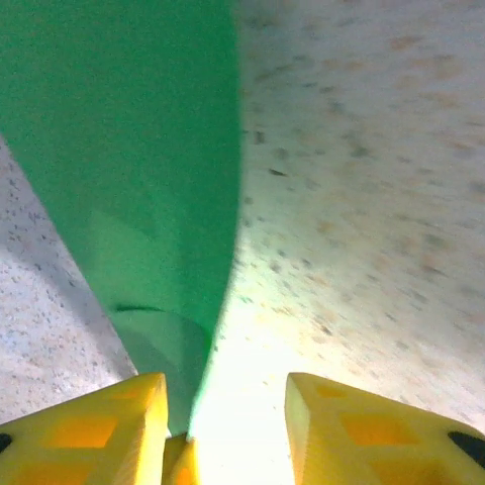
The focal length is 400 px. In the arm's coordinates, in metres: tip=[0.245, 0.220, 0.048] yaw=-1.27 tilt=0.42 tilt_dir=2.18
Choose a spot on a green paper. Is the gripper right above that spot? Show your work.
Green paper: at (109, 98)
Where the gripper would land: (276, 289)
Error right in the picture ~ -0.052 m
Error up in the picture ~ 0.055 m
Picture right, in the arm's axes = (cos(yaw), sin(yaw)) = (cos(-1.27), sin(-1.27)) = (0.296, -0.955)
Picture up, in the arm's axes = (-sin(yaw), cos(yaw)) = (0.955, 0.296)
Move = error right * picture right + error up * picture up = -0.052 * (0.296, -0.955) + 0.055 * (0.955, 0.296) = (0.037, 0.066) m
New position = tip + move = (0.245, 0.220) + (0.037, 0.066) = (0.282, 0.286) m
Length of the move = sqrt(0.037**2 + 0.066**2) = 0.076 m
Lined up (within 0.02 m)? 0.076 >= 0.02, so no
